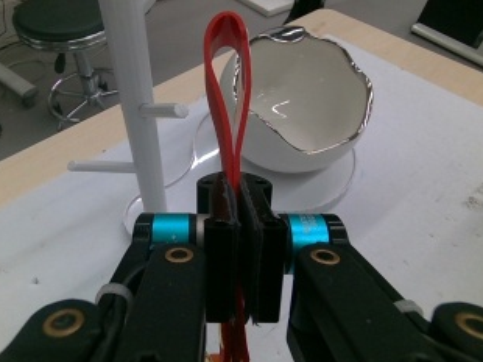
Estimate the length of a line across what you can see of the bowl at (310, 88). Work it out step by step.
True size: about 12.6 cm
Edge pixels: (303, 172), (314, 37)
Apparent size = sqrt((314 - 303)^2 + (172 - 37)^2) = 135 px
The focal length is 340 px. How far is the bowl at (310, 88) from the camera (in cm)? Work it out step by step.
Distance = focal length * true size / apparent size = 340 * 12.6 / 135 = 31.7 cm
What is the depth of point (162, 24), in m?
1.829
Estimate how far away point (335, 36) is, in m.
0.540
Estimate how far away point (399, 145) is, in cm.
37.0
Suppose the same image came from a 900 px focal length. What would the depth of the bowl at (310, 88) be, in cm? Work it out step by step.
Distance = focal length * true size / apparent size = 900 * 12.6 / 135 = 84.0 cm
